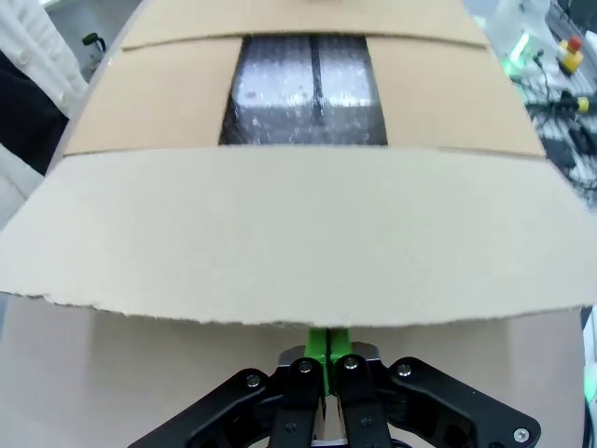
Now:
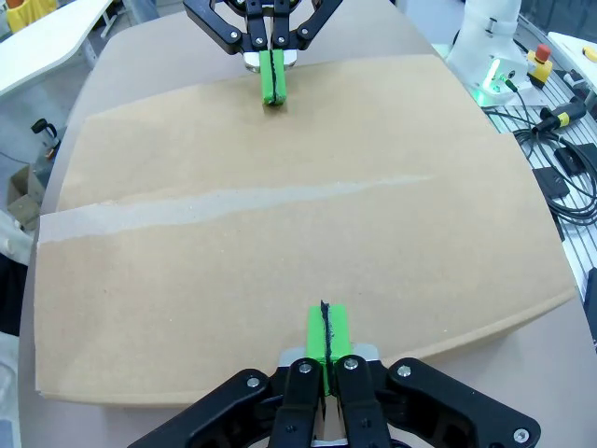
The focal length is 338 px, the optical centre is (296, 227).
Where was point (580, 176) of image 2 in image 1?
[591, 156]
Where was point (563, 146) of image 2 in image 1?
[579, 126]
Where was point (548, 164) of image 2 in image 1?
[561, 136]
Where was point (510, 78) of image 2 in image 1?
[538, 57]
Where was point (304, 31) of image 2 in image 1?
out of view
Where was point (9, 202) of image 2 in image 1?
hidden
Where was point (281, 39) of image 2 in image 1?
out of view
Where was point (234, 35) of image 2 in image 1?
out of view
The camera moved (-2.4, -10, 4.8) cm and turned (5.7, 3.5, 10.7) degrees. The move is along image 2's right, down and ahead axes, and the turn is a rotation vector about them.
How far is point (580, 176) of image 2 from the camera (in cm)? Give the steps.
Same point in image 1: (591, 156)
Lens distortion: too large to triangulate
Estimated depth ≈ 49.8 cm
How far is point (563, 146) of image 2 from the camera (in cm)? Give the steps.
Same point in image 1: (579, 126)
Lens distortion: too large to triangulate
Estimated depth ≈ 53.0 cm
